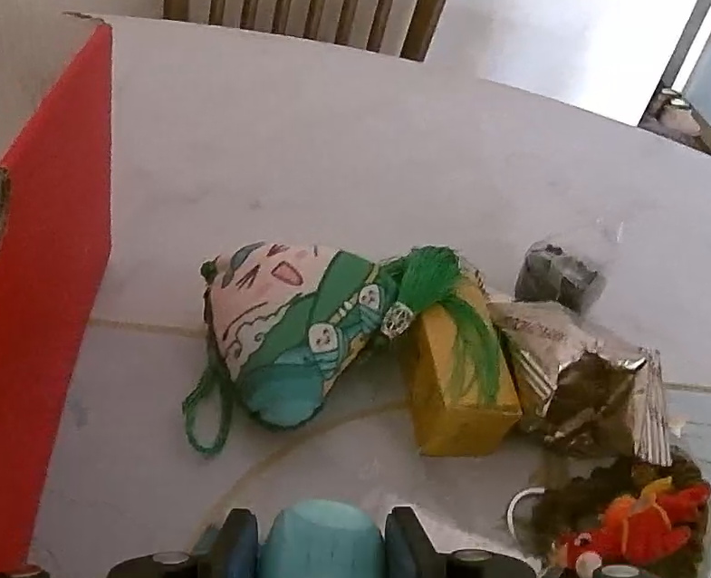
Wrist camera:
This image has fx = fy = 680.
camera distance difference the surface at (41, 532) vs the surface at (9, 222):
4.1 cm
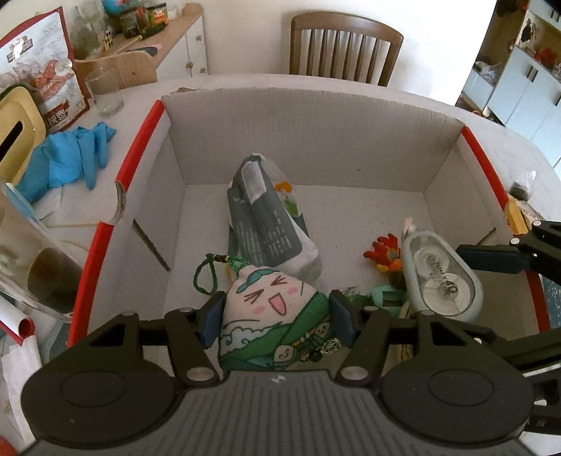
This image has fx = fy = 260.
camera distance difference the surface at (204, 131) vs the surface at (162, 133):
3.0 cm
